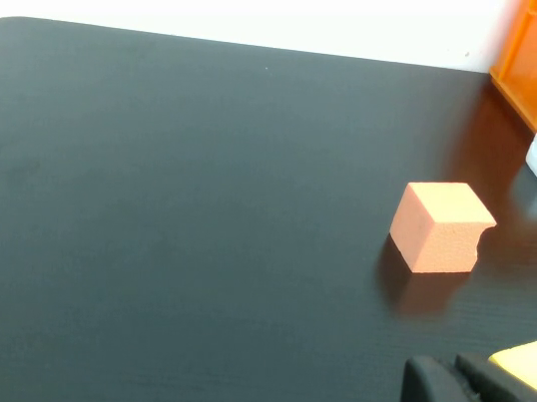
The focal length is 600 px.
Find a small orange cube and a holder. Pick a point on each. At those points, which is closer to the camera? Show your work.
Small orange cube: at (440, 225), depth ≈ 32.5 cm
Holder: at (519, 66), depth ≈ 53.3 cm
Compare the depths: 32.5 < 53.3
Closer to the camera: small orange cube
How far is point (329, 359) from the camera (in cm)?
29.0
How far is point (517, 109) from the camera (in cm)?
52.8
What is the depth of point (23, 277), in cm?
30.9
